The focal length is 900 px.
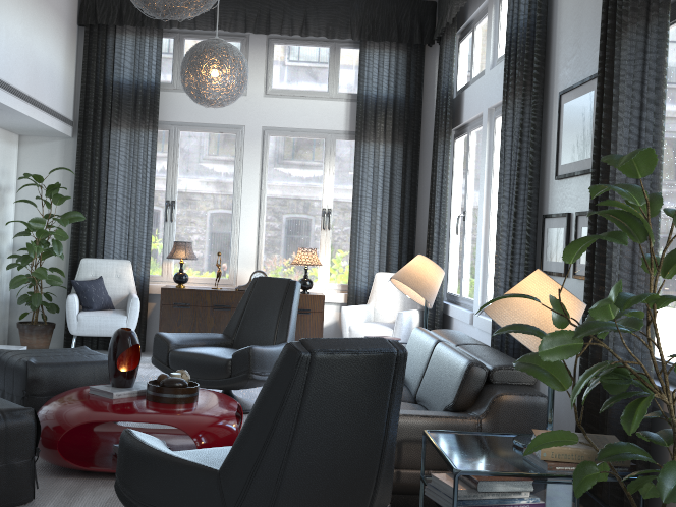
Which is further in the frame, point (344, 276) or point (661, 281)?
point (344, 276)

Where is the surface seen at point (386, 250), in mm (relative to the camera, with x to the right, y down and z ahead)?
(433, -25, 8129)

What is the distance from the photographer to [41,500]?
355 centimetres

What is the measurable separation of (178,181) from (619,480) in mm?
6365

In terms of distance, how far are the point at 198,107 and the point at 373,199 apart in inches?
70.6

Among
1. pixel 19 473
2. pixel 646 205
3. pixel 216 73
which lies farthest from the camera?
pixel 216 73

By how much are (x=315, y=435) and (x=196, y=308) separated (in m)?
5.32

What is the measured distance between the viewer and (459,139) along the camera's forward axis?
7737 mm

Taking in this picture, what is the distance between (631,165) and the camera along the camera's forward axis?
7.18ft

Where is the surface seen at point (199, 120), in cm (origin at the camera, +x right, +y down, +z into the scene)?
(-126, -121, 812)

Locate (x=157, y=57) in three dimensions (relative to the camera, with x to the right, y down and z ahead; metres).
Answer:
(-1.61, -1.75, 7.95)

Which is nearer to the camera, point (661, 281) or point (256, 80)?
point (661, 281)

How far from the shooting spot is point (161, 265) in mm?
8140

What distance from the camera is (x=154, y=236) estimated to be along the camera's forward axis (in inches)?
320

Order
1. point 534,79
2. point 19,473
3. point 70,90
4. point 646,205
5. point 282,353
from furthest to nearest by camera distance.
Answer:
point 70,90 > point 534,79 > point 19,473 > point 282,353 > point 646,205

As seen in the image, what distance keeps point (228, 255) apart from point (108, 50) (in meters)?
2.13

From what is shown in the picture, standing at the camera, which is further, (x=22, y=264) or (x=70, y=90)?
(x=70, y=90)

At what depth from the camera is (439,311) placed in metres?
7.42

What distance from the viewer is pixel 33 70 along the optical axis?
6595 mm

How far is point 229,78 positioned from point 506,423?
4164 millimetres

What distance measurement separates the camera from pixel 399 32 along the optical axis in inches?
319

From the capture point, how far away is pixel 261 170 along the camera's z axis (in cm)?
817

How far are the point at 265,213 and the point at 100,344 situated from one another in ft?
6.16
